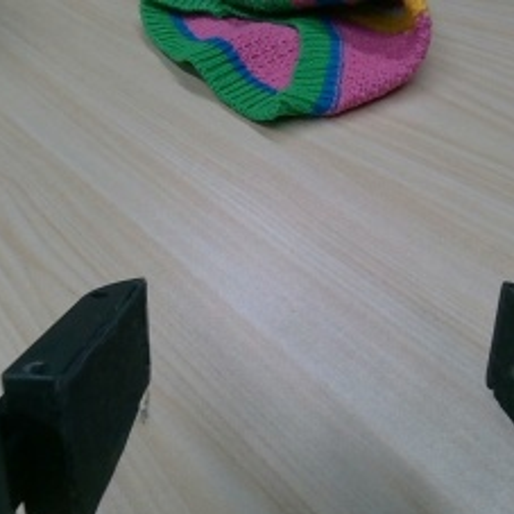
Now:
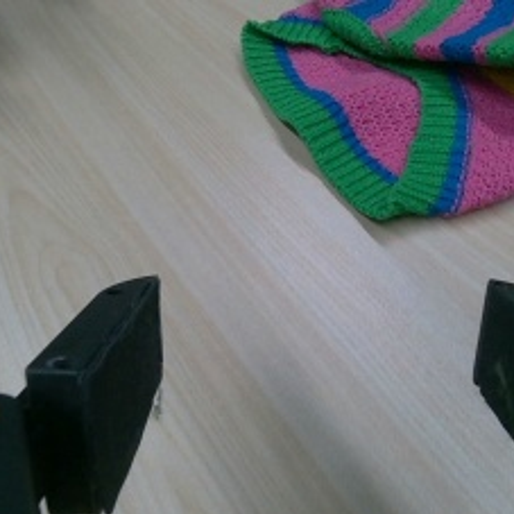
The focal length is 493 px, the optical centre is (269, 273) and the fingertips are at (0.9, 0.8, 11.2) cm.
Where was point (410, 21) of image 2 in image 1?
out of view
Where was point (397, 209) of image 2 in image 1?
[284, 107]
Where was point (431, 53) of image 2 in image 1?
[306, 1]
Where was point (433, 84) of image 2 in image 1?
[309, 25]
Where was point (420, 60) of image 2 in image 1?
[297, 8]
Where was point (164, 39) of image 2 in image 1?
[69, 22]
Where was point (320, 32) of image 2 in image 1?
[210, 1]
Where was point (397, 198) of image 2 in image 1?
[283, 98]
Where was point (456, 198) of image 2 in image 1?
[334, 96]
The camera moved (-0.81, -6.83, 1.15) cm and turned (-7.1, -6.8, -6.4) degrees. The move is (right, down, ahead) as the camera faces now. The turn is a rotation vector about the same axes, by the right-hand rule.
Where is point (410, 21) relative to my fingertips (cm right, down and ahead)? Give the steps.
Match in image 1: out of view, so can't triangulate
Depth ≈ 22.7 cm
Right of the camera = (x - centre x) × depth / focal length = (410 - 269) × 22.7 / 493 = 6.5 cm
Down from the camera = (y - centre y) × depth / focal length = (21 - 273) × 22.7 / 493 = -11.6 cm
Offset = (right, down, depth) - fingertips = (6.5, -11.6, 22.7) - (0.9, 0.8, 11.2) = (5.6, -12.4, 11.5) cm
Between the fingers? no
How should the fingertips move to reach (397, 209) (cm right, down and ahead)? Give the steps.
Match in image 1: (284, 107)
Lens distortion: small
With the camera's turn undone = (284, 107) rotated by (7.1, 6.8, 6.4) degrees = (369, 39)
Disparity in y = 39 - 209 = -170 px
Pixels from centre = 39 - 273 = -234 px
Depth = (focal length × move down - pixels from centre × move ahead) / disparity = (493 × (-6.83) - (-234) × 1.15) / (-170) = (-3367.19 - (-269.1)) / (-170) = -3098.09 / (-170) = 18.2 cm
Right of the camera = (x - centre x) × depth / focal length = (397 - 269) × 18.2 / 493 = 4.7 cm
Down from the camera = (y - centre y) × depth / focal length = (209 - 273) × 18.2 / 493 = -2.4 cm
Offset = (right, down, depth) - fingertips = (4.7, -2.4, 18.2) - (0.9, 0.8, 11.2) = (3.8, -3.2, 7.0) cm
Between the fingers? no
